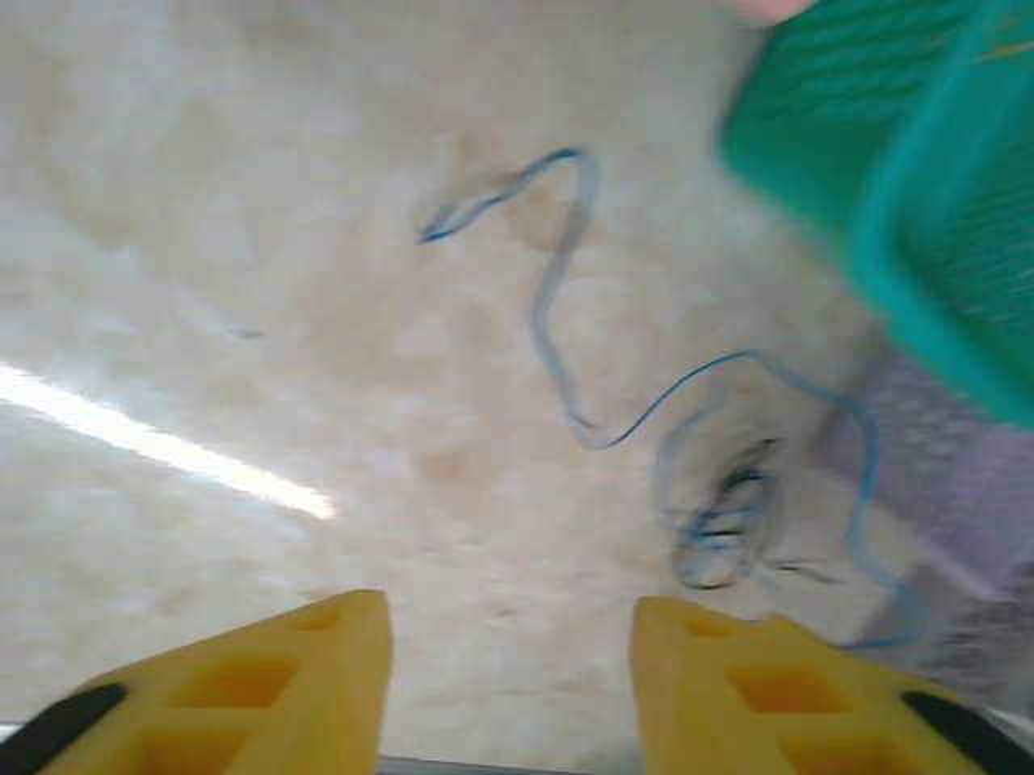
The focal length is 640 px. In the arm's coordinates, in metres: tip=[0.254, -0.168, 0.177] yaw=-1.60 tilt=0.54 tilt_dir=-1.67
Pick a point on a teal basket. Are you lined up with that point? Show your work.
Teal basket: at (881, 120)
Where the gripper would land: (265, 299)
Offset right in the image ≈ 0.183 m
Offset up in the image ≈ 0.057 m
Image right, in the arm's axes = (cos(yaw), sin(yaw)) = (cos(-1.60), sin(-1.60)) = (-0.029, -1.000)
Image up, in the arm's axes = (-sin(yaw), cos(yaw)) = (1.000, -0.029)
Move = offset right * image right + offset up * image up = 0.183 * (-0.029, -1.000) + 0.057 * (1.000, -0.029) = (0.052, -0.185) m
Target = tip + move = (0.254, -0.168) + (0.052, -0.185) = (0.306, -0.353) m
Distance to move = sqrt(0.052^2 + (-0.185)^2) = 0.192 m
Lined up (within 0.02 m)? 0.192 >= 0.02, so no
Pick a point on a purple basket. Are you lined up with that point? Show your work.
Purple basket: at (928, 460)
Where the gripper would land: (265, 299)
Offset right in the image ≈ 0.344 m
Offset up in the image ≈ -0.139 m
Image right, in the arm's axes = (cos(yaw), sin(yaw)) = (cos(-1.60), sin(-1.60)) = (-0.029, -1.000)
Image up, in the arm's axes = (-sin(yaw), cos(yaw)) = (1.000, -0.029)
Move = offset right * image right + offset up * image up = 0.344 * (-0.029, -1.000) + (-0.139) * (1.000, -0.029) = (-0.149, -0.340) m
Target = tip + move = (0.254, -0.168) + (-0.149, -0.340) = (0.105, -0.508) m
Distance to move = sqrt((-0.149)^2 + (-0.340)^2) = 0.371 m
Lined up (within 0.02 m)? 0.371 >= 0.02, so no
